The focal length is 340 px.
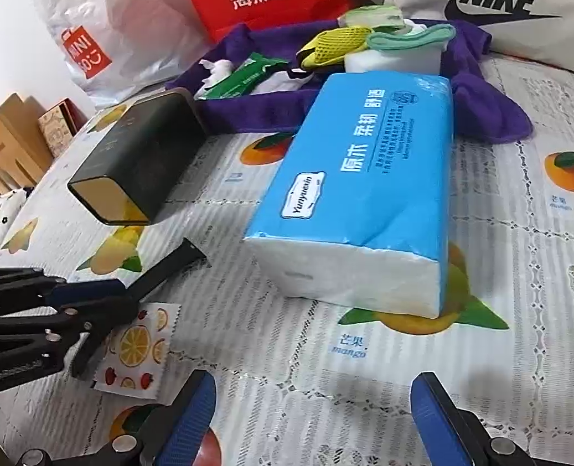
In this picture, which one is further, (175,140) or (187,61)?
(187,61)

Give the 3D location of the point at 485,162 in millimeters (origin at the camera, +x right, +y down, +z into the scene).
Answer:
(139, -56, 212)

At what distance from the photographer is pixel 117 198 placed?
254 millimetres

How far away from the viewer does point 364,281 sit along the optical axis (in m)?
0.149

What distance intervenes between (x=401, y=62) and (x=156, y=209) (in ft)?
0.764

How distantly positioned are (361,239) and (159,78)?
19.83 inches

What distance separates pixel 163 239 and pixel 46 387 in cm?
16.0

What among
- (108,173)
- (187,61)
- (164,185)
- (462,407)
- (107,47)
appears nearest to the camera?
(462,407)

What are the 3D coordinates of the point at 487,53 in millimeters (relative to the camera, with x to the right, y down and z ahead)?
(229, -227, 317)

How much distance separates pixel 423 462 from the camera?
11.5 centimetres

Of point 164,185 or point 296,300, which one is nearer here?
point 296,300

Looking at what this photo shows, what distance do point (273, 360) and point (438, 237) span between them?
0.103 metres

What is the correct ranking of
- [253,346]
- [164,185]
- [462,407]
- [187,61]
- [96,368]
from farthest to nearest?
1. [187,61]
2. [164,185]
3. [96,368]
4. [253,346]
5. [462,407]

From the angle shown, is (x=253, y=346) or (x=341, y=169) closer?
(x=341, y=169)

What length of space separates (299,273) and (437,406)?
9.5cm

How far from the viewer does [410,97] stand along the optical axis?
18.1 centimetres

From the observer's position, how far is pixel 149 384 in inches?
7.12

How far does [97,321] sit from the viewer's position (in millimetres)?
180

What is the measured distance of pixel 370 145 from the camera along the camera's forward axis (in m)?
0.161

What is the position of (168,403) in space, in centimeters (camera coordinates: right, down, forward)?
(-7.0, 9.5, 16.9)

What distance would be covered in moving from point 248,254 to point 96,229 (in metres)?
0.188

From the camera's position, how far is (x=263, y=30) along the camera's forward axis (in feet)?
1.395

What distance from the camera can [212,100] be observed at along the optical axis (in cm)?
30.4
